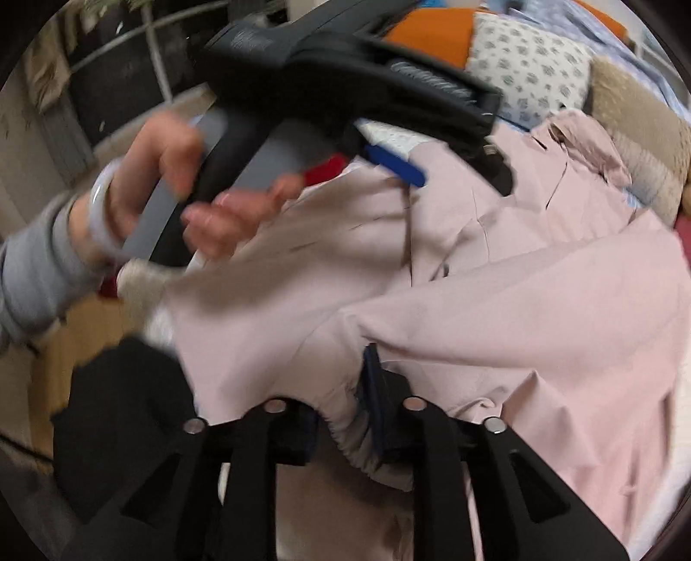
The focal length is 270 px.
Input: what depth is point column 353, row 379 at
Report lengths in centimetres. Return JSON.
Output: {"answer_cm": 10.5}
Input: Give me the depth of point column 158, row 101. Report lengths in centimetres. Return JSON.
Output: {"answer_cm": 148.1}
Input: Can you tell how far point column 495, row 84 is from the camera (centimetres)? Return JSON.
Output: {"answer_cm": 50.3}
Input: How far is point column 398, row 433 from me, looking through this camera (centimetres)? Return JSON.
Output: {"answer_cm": 6.9}
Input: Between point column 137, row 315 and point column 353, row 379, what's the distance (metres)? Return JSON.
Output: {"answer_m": 0.269}
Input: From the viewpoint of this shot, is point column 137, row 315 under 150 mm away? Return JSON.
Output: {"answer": false}
